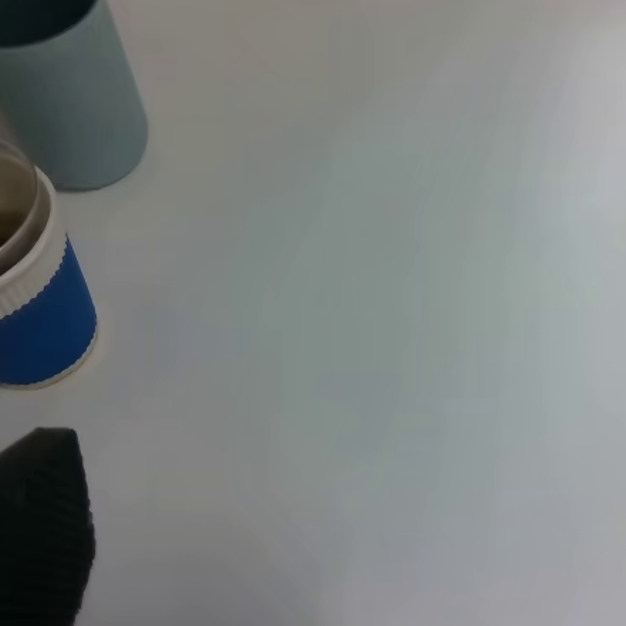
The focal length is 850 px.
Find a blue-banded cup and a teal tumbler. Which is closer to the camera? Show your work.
Blue-banded cup: pixel (14, 298), depth ≈ 32.7 cm
Teal tumbler: pixel (54, 75), depth ≈ 39.0 cm
Comparison: 32.7 < 39.0
Answer: blue-banded cup
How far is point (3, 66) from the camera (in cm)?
38.1
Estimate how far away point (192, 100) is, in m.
0.500
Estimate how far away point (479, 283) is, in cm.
41.2
